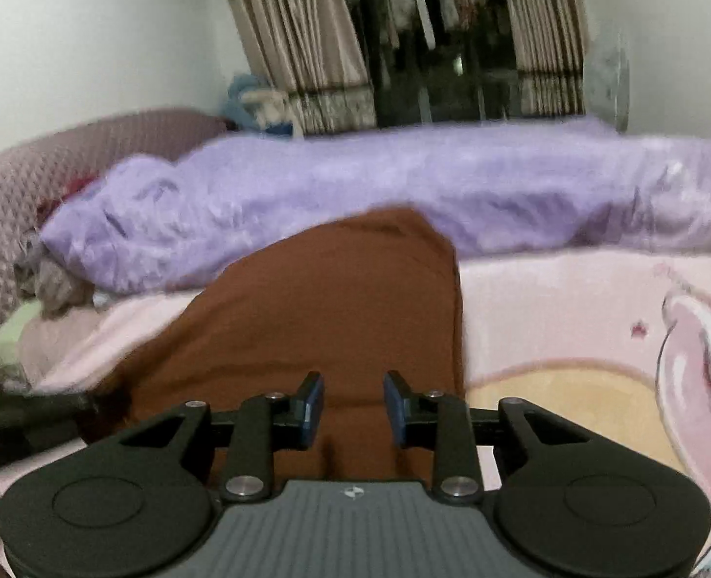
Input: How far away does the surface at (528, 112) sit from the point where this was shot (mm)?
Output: 2078mm
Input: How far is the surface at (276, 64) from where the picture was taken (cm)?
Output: 216.2cm
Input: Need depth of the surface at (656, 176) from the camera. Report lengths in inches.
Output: 20.7in
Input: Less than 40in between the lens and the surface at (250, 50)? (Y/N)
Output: N
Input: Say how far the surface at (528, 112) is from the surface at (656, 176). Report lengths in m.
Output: 1.916m
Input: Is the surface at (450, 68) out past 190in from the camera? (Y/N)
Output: N
